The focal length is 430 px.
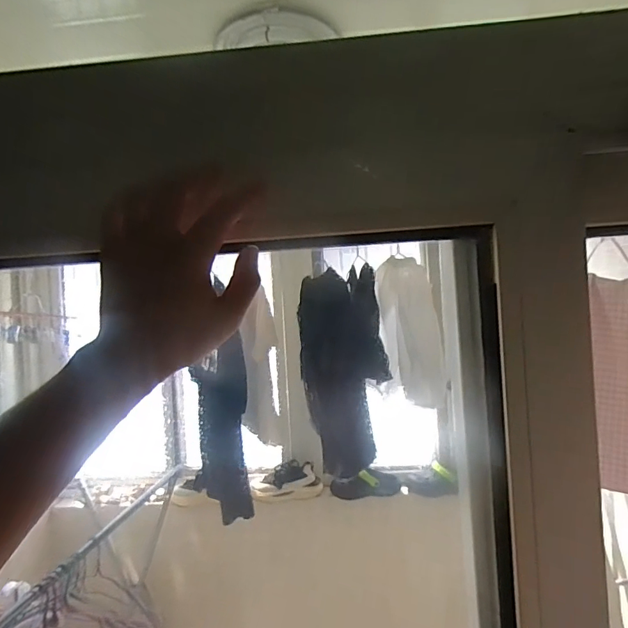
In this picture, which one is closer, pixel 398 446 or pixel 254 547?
pixel 398 446

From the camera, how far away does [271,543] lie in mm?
1749

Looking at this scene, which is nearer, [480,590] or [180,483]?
[480,590]

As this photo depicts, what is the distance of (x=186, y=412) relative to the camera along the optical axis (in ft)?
6.44

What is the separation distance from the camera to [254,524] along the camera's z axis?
1.74m

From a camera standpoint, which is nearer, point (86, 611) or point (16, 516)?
point (16, 516)

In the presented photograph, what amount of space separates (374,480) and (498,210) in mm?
1582

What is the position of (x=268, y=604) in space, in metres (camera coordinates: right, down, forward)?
(-0.181, 1.167, 1.731)

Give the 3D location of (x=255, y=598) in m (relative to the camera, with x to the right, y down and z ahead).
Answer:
(-0.235, 1.140, 1.730)

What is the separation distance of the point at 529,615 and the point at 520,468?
0.11 m

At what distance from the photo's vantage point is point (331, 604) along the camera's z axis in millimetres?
1737

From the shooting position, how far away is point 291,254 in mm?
1803

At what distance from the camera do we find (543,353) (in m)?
0.33

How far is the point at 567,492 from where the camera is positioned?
1.085 feet

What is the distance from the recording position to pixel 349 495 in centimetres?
171.5

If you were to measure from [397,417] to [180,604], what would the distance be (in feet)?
3.66

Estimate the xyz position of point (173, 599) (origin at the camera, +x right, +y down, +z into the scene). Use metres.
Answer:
(-0.545, 1.109, 1.676)

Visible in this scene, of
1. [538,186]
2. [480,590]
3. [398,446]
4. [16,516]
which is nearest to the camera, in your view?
[16,516]

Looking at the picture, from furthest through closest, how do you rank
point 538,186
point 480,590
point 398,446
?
1. point 398,446
2. point 480,590
3. point 538,186

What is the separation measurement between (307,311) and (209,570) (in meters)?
1.12

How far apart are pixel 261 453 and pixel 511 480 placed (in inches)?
62.42

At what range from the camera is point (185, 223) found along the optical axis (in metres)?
0.30

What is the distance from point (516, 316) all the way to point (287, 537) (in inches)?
67.40
